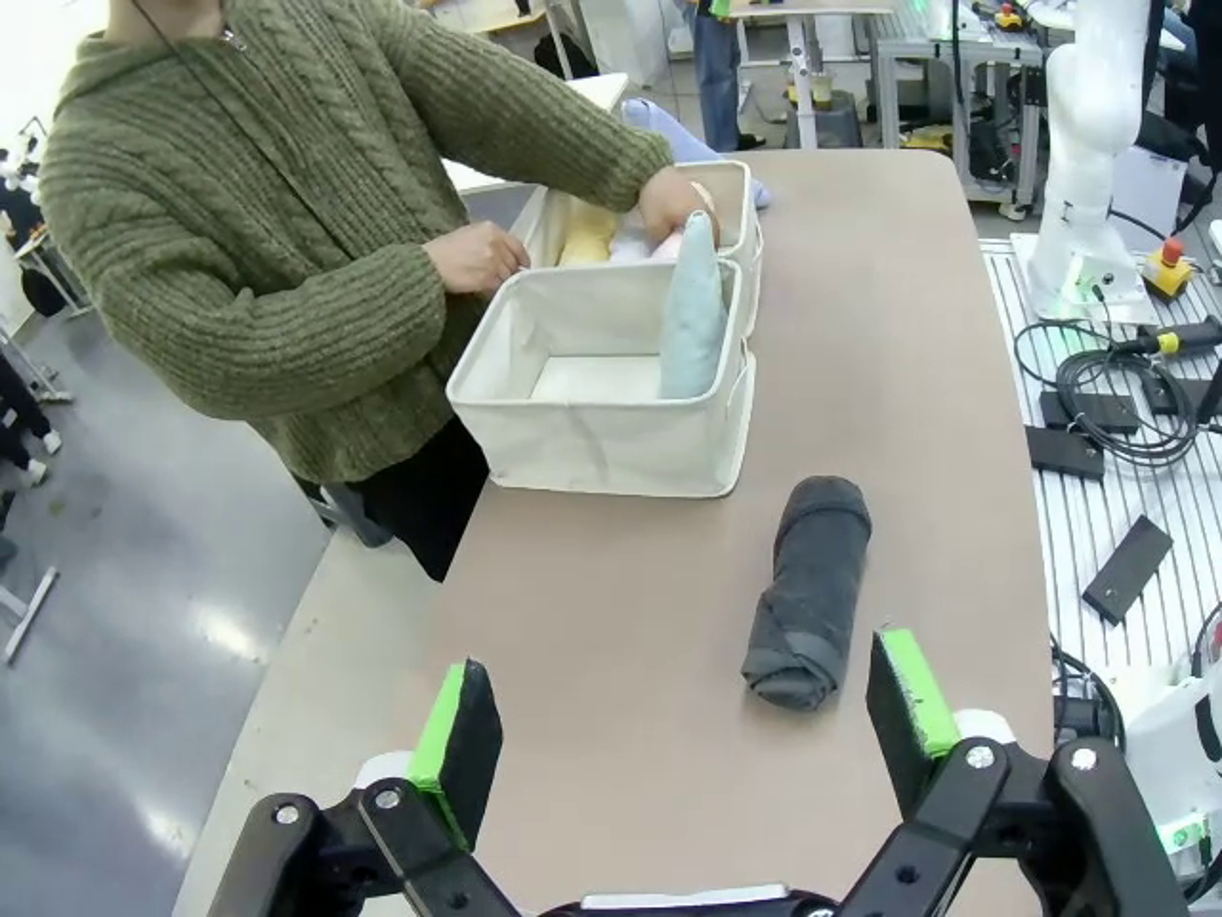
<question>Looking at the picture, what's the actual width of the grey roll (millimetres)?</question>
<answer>75 mm</answer>
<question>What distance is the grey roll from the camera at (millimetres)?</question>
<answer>532 mm</answer>
